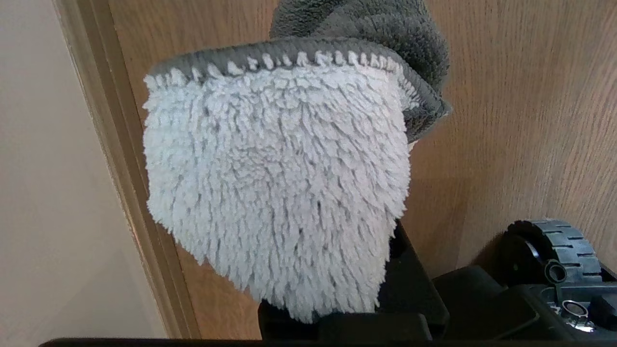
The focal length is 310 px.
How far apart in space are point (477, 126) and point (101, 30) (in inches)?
20.41

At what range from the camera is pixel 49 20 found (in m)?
0.321

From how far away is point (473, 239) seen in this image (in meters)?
0.540

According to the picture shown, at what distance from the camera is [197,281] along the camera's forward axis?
587 mm

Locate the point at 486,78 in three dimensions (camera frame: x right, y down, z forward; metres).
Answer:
(0.244, -0.140, 0.429)

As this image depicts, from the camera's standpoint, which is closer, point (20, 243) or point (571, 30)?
point (20, 243)

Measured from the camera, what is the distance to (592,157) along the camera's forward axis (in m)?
0.475

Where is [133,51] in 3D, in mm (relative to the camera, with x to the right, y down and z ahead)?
(-235, -172, 416)

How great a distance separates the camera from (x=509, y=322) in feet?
1.103

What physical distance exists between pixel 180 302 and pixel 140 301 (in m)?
0.097

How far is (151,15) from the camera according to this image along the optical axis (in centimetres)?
39.8

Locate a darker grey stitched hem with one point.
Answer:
[283, 49]

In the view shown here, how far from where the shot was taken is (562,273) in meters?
0.365

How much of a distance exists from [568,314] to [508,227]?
201 mm

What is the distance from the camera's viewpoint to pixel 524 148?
47.1 centimetres

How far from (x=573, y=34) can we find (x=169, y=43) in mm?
528

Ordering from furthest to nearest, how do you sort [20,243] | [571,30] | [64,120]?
[571,30]
[64,120]
[20,243]

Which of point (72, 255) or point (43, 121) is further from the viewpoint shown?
point (72, 255)
